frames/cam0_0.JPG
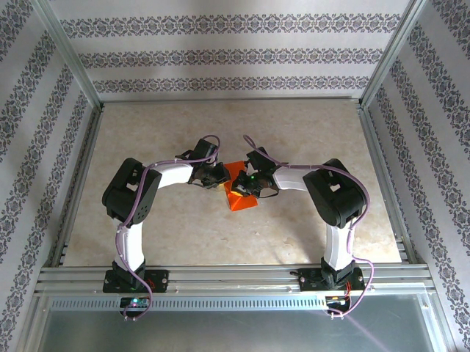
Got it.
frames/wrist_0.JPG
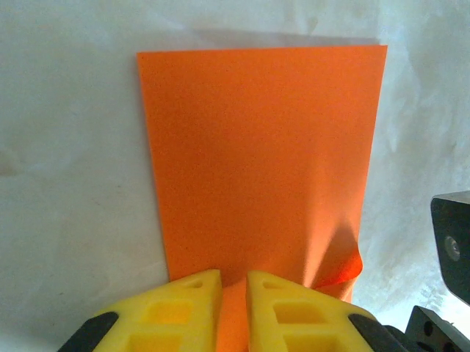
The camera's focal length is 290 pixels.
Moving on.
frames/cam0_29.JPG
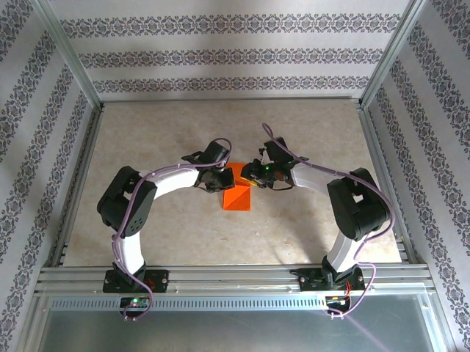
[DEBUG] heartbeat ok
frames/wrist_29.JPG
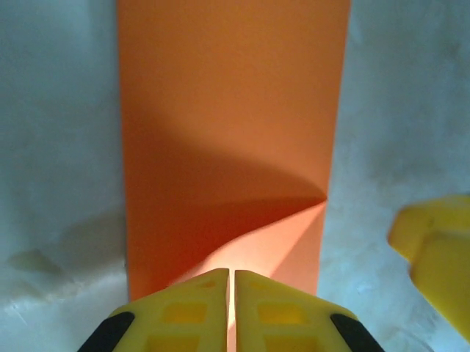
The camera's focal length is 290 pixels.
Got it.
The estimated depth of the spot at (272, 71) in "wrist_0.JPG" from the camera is 83 millimetres.
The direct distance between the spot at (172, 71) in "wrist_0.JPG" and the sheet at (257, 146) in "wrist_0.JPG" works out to 34 millimetres.
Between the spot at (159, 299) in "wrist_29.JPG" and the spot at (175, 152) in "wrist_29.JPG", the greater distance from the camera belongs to the spot at (175, 152) in "wrist_29.JPG".
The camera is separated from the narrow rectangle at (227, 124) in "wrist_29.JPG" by 112 millimetres.
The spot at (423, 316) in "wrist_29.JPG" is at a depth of 227 millimetres.
